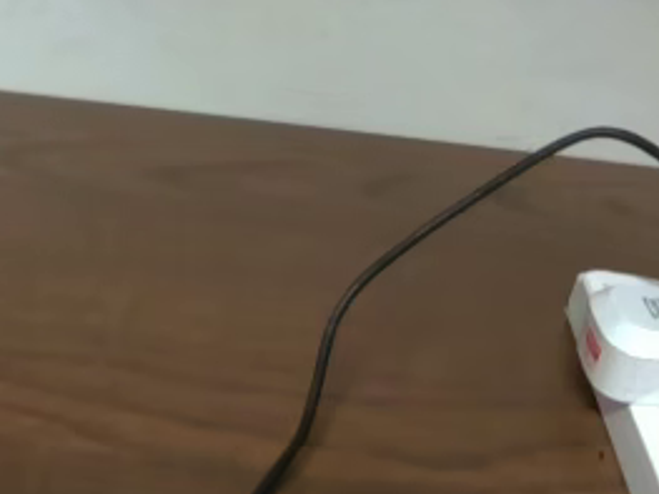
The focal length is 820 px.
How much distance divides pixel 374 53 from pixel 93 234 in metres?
0.249

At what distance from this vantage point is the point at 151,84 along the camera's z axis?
615 millimetres

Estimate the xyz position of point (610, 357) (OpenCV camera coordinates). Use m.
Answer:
(0.116, 0.046, 0.339)

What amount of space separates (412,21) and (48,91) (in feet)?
0.921

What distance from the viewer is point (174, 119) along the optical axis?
2.034 feet

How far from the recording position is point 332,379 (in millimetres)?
377

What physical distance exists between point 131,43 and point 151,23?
23mm

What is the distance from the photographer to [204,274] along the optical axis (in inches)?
17.42

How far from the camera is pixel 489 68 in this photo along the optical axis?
23.44 inches

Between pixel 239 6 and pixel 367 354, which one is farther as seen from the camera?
pixel 239 6

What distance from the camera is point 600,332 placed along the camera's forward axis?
0.343 meters

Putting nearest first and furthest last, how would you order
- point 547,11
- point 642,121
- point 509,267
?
point 509,267, point 547,11, point 642,121

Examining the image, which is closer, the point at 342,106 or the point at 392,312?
the point at 392,312

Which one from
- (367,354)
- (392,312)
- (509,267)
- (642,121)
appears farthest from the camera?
(642,121)

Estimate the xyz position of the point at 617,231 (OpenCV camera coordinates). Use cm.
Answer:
(18.3, -1.0, 52.3)

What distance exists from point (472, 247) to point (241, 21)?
0.240 metres

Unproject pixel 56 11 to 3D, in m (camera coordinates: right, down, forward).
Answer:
(-0.200, -0.172, 0.590)

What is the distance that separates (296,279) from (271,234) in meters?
0.048

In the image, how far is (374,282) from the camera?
0.450m

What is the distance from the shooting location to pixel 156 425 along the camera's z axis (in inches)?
13.43

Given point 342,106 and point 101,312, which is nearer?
point 101,312

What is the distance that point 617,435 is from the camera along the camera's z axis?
0.352m

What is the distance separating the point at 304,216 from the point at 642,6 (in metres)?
0.281
